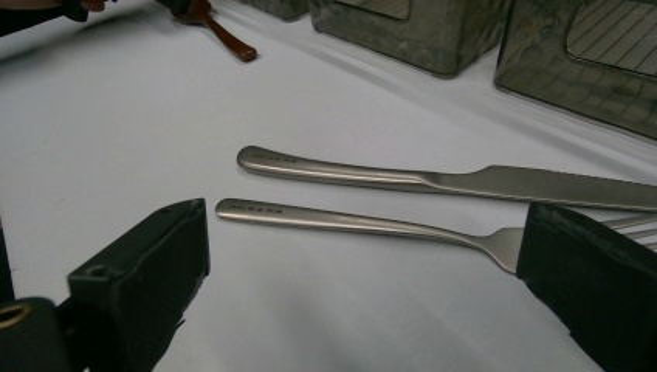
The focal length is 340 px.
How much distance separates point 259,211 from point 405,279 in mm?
79

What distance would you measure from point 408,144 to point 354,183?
39 millimetres

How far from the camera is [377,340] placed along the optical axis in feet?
0.409

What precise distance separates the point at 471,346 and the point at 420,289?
26mm

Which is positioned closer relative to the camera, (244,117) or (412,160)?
(412,160)

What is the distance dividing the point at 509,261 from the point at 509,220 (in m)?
0.020

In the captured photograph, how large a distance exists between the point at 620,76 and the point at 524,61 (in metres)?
0.045

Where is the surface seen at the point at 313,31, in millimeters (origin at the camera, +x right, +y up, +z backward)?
(-12, 135, -293)

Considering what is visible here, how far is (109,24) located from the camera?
392 mm

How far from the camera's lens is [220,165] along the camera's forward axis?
0.203m

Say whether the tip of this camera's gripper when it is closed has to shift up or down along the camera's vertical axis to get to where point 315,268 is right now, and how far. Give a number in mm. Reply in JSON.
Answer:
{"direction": "down", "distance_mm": 28}

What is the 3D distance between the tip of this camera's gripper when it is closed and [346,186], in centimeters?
6.4

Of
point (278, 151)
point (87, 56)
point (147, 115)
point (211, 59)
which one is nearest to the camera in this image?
point (278, 151)

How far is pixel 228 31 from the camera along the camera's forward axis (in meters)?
0.323

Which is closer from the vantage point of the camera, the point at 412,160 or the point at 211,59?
the point at 412,160

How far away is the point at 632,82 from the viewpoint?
15.8 cm

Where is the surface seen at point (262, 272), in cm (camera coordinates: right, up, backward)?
(-2.9, -3.8, -15.1)

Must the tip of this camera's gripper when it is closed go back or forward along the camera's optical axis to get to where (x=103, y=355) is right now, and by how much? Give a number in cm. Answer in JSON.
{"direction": "back", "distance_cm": 5.5}

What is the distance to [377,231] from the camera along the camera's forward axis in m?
0.153

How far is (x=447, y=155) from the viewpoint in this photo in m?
0.176

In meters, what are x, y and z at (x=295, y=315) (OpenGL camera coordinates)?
(-0.013, -0.052, -0.136)

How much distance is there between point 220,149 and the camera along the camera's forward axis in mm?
212

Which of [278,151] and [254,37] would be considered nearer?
[278,151]

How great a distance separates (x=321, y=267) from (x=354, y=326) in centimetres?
2.9

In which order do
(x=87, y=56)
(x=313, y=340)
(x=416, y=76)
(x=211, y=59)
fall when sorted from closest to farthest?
1. (x=313, y=340)
2. (x=416, y=76)
3. (x=211, y=59)
4. (x=87, y=56)

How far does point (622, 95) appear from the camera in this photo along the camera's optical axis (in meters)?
0.164

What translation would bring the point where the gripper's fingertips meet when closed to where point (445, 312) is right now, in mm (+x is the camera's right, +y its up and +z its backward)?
(36, -39, -14)
